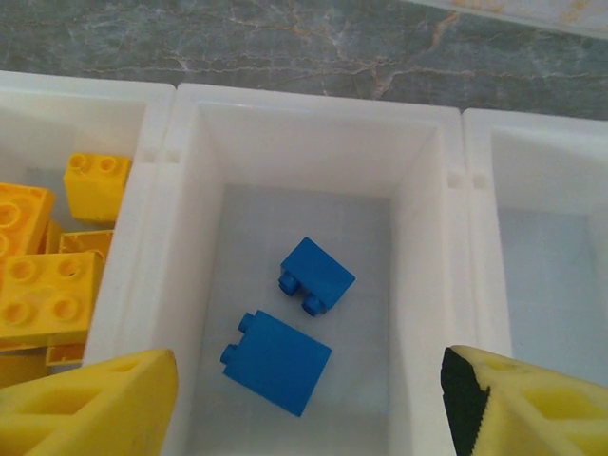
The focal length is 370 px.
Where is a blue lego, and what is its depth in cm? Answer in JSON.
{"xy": [277, 361], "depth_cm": 16.4}
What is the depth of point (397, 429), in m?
0.173
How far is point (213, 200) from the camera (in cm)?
19.5
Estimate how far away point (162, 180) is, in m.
0.142
